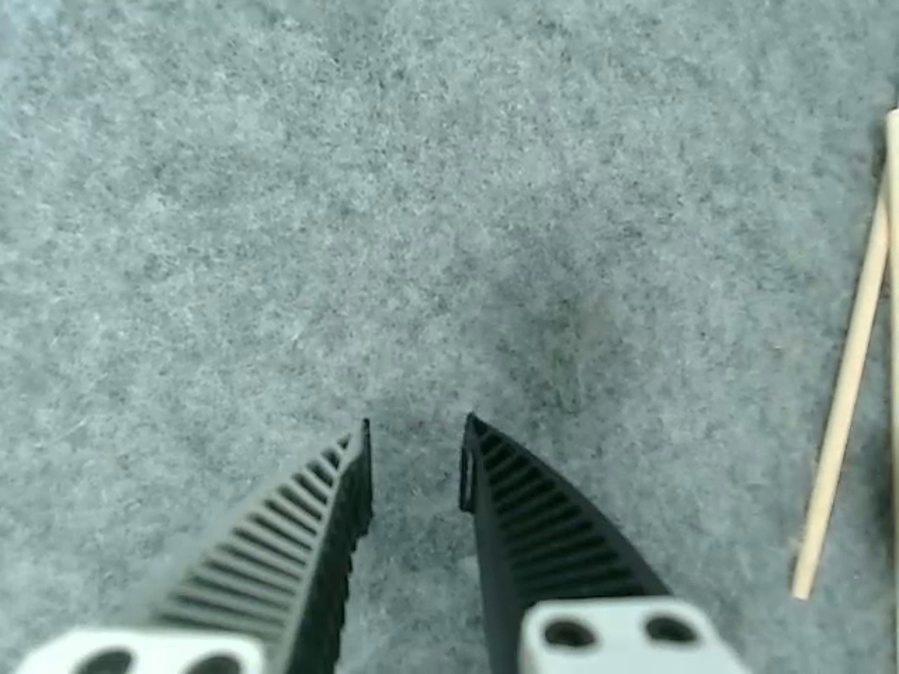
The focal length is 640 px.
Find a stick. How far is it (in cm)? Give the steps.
Location: (875, 256)
Edge pixels: (800, 598), (886, 210)
Apparent span = √((886 - 800)² + (598 - 210)²) = 397 px
Real span ≈ 10.4 cm
Depth = focal length × real span / apparent span = 640 × 10.4 / 397 = 16.8 cm
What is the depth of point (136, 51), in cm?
13.6
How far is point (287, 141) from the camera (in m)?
0.142
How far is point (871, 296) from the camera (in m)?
0.167
